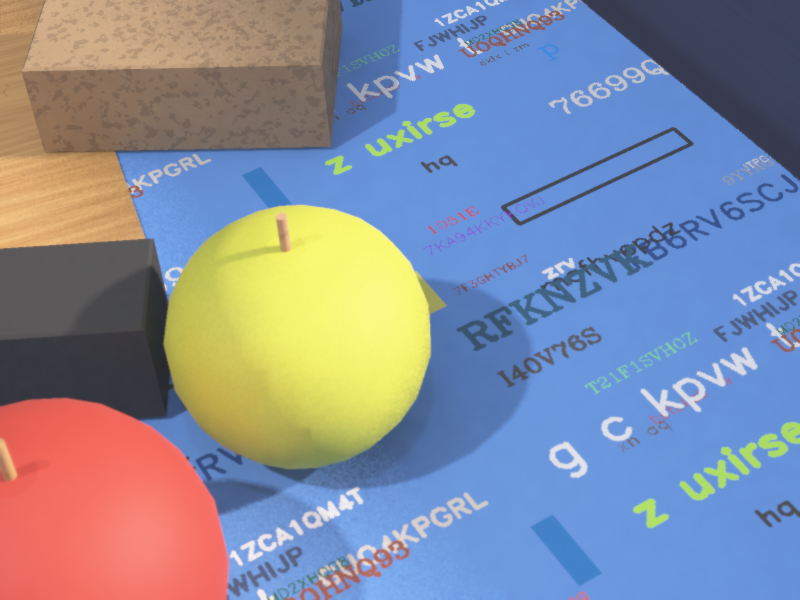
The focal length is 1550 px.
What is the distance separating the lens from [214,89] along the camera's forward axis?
0.454m

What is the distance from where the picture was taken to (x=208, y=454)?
1.283 feet

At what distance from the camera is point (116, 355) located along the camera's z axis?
1.249ft

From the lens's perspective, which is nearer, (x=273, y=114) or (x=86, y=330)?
(x=86, y=330)

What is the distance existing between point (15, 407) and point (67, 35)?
17.3cm

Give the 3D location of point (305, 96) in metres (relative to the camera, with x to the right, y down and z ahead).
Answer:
(-0.028, -0.060, 0.455)

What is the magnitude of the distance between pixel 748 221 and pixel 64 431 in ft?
0.707

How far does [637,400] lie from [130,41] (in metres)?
0.184

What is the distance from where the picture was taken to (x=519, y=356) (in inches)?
16.08

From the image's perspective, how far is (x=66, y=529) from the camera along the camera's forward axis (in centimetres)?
29.5

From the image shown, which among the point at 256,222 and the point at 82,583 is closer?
the point at 82,583

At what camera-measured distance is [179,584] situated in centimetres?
30.5

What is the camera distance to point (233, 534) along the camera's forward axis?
37.4cm

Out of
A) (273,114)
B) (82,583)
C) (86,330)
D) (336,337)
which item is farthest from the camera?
(273,114)

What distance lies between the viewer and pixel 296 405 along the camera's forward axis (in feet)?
1.144

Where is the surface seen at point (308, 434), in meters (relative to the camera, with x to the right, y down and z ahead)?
(-0.021, 0.031, 0.354)

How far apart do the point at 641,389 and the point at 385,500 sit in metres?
0.073
